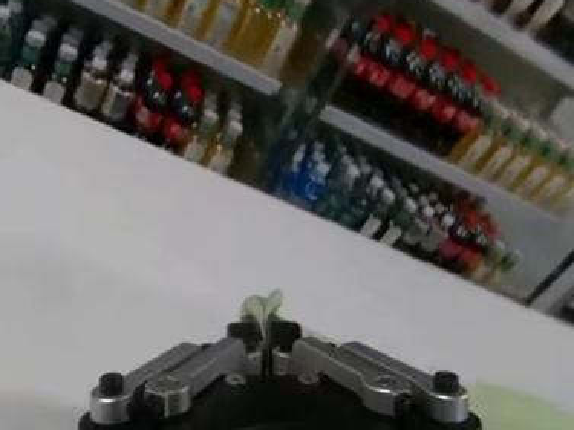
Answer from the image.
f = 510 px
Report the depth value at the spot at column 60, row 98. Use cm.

112.1

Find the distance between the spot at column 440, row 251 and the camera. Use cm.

157.1

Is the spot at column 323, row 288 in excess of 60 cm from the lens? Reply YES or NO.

NO

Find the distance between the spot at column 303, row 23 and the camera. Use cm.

118.3

